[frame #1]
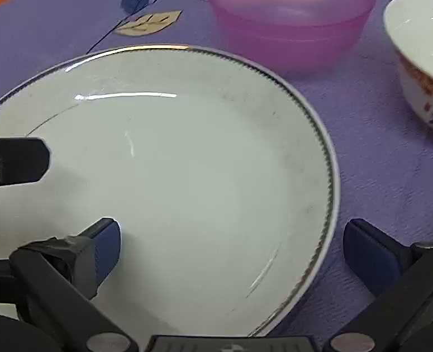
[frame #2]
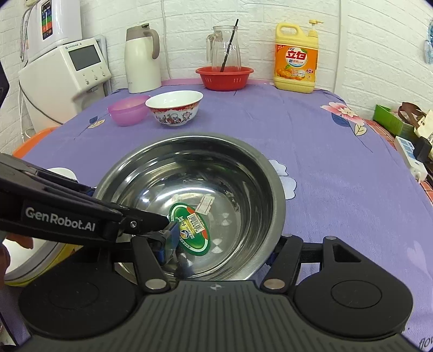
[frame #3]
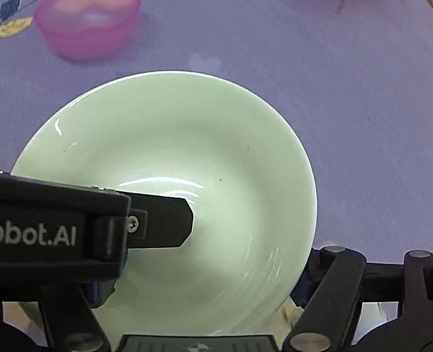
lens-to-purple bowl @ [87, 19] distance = 35.3 cm
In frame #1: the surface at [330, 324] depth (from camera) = 13.5 cm
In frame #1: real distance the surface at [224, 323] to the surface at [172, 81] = 10.9 cm
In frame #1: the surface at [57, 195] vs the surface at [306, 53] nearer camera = the surface at [57, 195]
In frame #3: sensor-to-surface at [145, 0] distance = 39.4 cm
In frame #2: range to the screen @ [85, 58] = 56.4 cm
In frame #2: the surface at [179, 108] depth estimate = 32.3 cm
